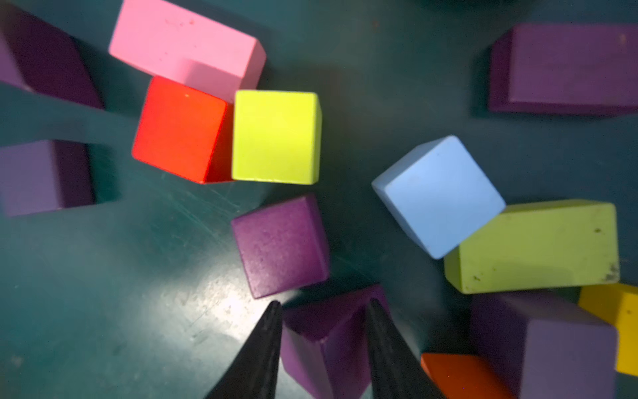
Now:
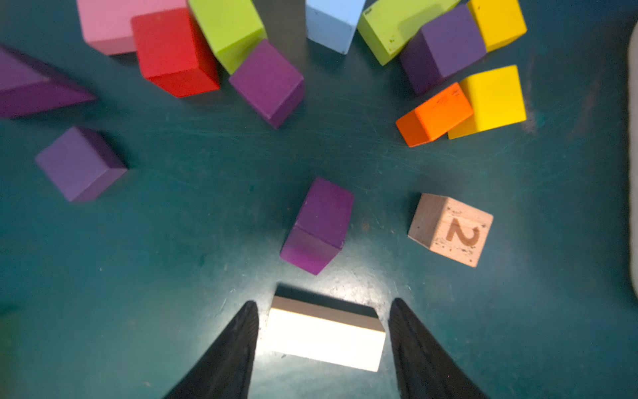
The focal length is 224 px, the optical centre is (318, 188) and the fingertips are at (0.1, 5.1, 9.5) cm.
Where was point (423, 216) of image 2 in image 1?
out of view
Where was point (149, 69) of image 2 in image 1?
[142, 151]
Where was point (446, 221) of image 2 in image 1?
out of view
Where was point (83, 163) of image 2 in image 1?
[39, 187]
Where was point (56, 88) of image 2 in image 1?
[41, 94]
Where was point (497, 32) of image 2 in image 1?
out of view
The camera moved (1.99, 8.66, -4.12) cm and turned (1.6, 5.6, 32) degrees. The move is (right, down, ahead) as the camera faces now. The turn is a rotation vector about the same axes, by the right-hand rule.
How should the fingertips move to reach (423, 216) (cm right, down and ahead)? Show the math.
Same point in image 1: out of view, so can't triangulate
Depth ≈ 14.4 cm
Right of the camera = (x - centre x) × depth / focal length = (423 - 318) × 14.4 / 224 = 6.8 cm
Down from the camera = (y - centre y) × depth / focal length = (216 - 188) × 14.4 / 224 = 1.8 cm
Offset = (right, down, depth) - fingertips = (6.8, 1.8, 14.4) - (0.1, 5.1, 9.5) = (6.7, -3.3, 4.9) cm
Between the fingers? no
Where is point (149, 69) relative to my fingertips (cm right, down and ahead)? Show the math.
Same point in image 1: (142, 151)
Lens distortion: small
Corrected for the turn = (142, 151) rotated by (-1.6, -5.6, -32) degrees = (114, 268)
Parallax in y = 268 - 69 = 199 px
Pixels from centre = 268 - 188 = 80 px
Depth = (focal length × move down - pixels from centre × move ahead) / parallax = (224 × 8.66 - 80 × (-4.12)) / 199 = (1939.84 - (-329.6)) / 199 = 2269.44 / 199 = 11.4 cm
Right of the camera ≈ -8.7 cm
Down from the camera ≈ -5.6 cm
Offset = (right, down, depth) - fingertips = (-8.7, -5.6, 11.4) - (0.1, 5.1, 9.5) = (-8.8, -10.7, 1.9) cm
Between the fingers? no
